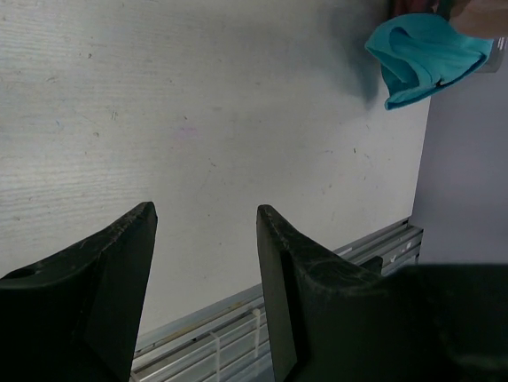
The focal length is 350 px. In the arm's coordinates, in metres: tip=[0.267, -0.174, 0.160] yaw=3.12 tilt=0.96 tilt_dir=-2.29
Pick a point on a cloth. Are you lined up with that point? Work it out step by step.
Cloth: pixel (424, 57)
Where the gripper would land if lowered straight down: (78, 165)
Error right in the picture ≈ 0.366 m
Error up in the picture ≈ 0.096 m
Picture right, in the arm's axes = (cos(yaw), sin(yaw)) = (cos(3.12), sin(3.12)) = (-1.000, 0.022)
Picture up, in the arm's axes = (-sin(yaw), cos(yaw)) = (-0.022, -1.000)
Move = error right × picture right + error up × picture up = 0.366 × (-1.000, 0.022) + 0.096 × (-0.022, -1.000) = (-0.368, -0.088) m
New position = tip + move = (0.267, -0.174) + (-0.368, -0.088) = (-0.101, -0.262) m
Distance to move = √((-0.368)² + (-0.088)²) = 0.378 m
Lined up (within 0.02 m)? 0.378 ≥ 0.02, so no
